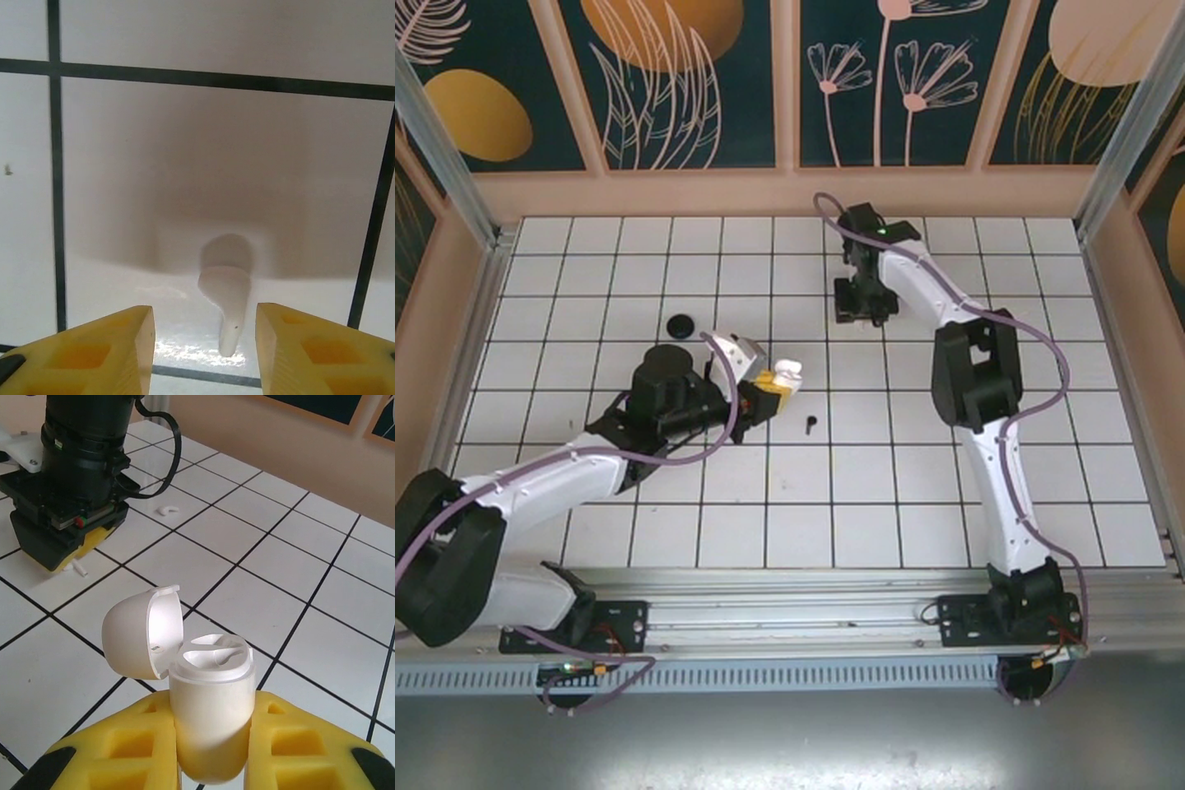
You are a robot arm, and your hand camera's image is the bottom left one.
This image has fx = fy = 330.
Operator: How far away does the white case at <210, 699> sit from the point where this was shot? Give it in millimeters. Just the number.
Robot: 70
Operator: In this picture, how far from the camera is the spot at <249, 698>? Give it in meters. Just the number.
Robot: 0.075
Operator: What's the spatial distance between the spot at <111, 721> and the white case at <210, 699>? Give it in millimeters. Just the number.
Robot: 24
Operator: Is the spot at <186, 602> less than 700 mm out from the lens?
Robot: Yes
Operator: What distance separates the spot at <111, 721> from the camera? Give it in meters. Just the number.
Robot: 0.074
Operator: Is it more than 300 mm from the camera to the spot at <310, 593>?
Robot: Yes
